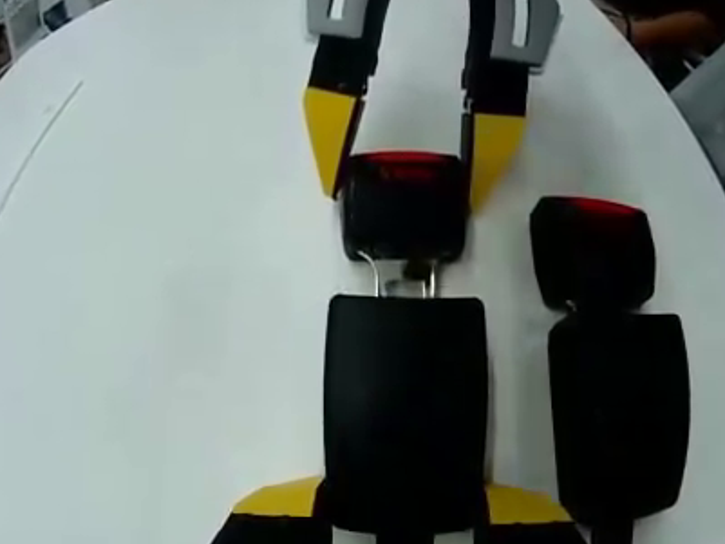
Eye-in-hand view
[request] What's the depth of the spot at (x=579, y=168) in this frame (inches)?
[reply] I'd estimate 7.0 inches.
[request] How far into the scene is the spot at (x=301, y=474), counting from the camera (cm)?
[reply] About 12.3 centimeters from the camera.
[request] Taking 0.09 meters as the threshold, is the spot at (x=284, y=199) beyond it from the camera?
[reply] Yes.
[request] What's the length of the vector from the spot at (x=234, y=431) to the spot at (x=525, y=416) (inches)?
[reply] About 4.4 inches.
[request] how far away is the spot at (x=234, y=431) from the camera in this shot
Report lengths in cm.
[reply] 13.2 centimeters or so.
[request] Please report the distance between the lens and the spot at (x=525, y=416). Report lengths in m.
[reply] Roughly 0.126 meters.
